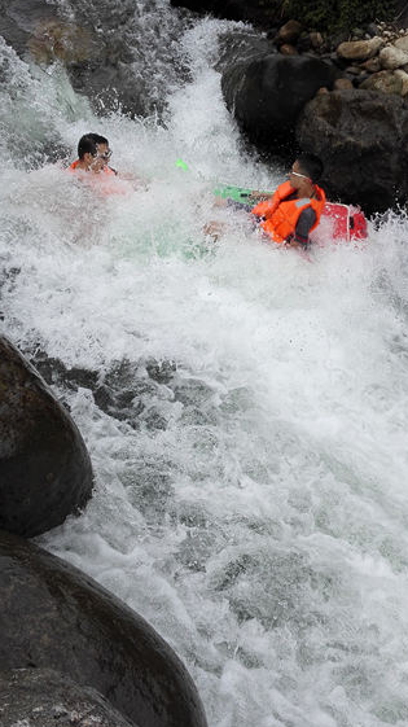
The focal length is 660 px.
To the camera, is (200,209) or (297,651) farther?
(200,209)

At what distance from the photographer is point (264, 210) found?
19.0ft

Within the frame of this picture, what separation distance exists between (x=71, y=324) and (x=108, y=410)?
831 mm

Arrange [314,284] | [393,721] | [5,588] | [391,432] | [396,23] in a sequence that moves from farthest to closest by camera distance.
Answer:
[396,23], [314,284], [391,432], [393,721], [5,588]

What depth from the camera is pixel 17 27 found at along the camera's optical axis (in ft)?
24.6

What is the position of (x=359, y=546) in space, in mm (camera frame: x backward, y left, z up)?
(-3546, -826, -965)

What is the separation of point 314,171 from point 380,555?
128 inches

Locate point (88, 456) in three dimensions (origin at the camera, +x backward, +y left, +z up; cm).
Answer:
(-342, 58, -47)

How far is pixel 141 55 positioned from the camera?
767cm

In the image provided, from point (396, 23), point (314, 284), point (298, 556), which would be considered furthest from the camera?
point (396, 23)

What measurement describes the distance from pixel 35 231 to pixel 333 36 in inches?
169

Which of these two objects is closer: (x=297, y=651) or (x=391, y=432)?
(x=297, y=651)

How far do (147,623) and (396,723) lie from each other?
47.1 inches

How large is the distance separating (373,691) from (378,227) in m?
4.14

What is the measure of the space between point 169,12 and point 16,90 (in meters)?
2.69

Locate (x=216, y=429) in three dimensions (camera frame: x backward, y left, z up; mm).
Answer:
(-4110, -81, -404)

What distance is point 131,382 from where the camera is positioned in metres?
4.37

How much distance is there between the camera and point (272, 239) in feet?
18.5

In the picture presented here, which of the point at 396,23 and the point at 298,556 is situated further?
the point at 396,23

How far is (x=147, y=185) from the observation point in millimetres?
6087

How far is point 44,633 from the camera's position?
2356mm

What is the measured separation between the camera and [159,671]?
2522 mm

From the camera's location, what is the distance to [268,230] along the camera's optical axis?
569 cm
